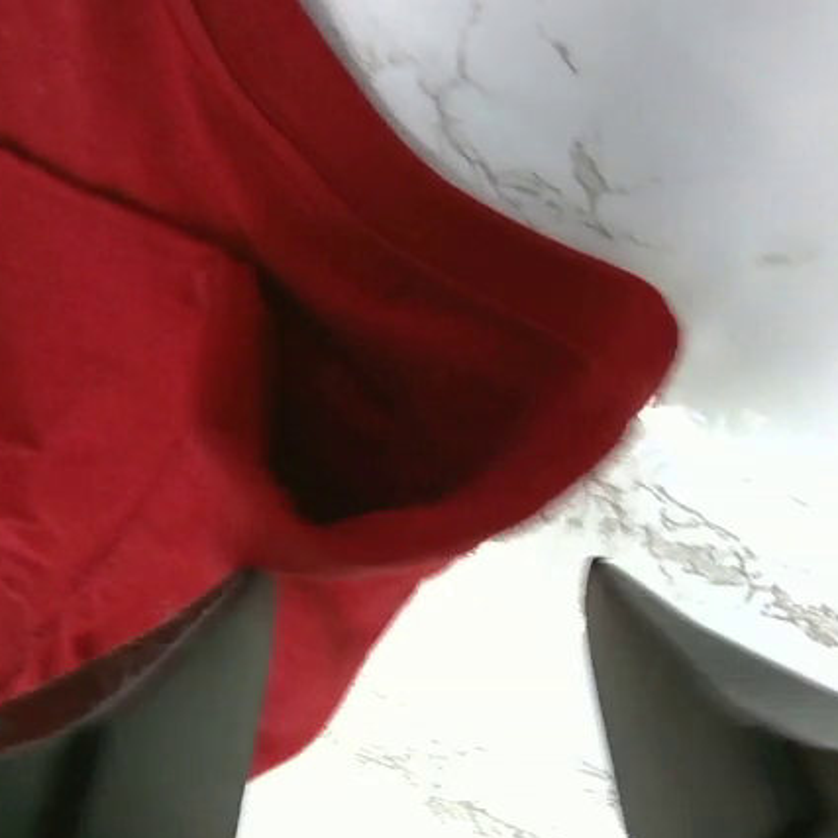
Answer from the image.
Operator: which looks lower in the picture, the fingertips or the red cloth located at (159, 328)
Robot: the fingertips
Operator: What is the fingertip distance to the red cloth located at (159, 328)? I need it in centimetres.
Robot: around 10.7 centimeters
